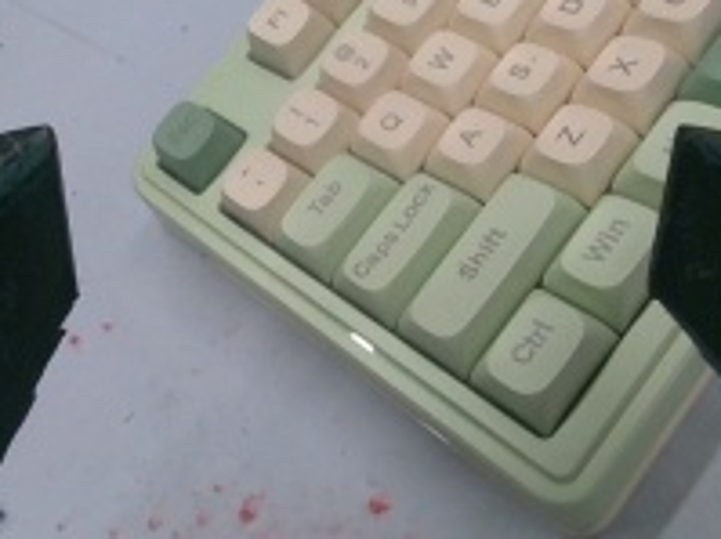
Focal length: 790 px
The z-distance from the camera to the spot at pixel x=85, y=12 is 31 centimetres.
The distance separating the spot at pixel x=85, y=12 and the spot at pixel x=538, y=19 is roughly 21 centimetres.
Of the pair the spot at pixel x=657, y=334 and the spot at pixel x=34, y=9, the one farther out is the spot at pixel x=34, y=9.
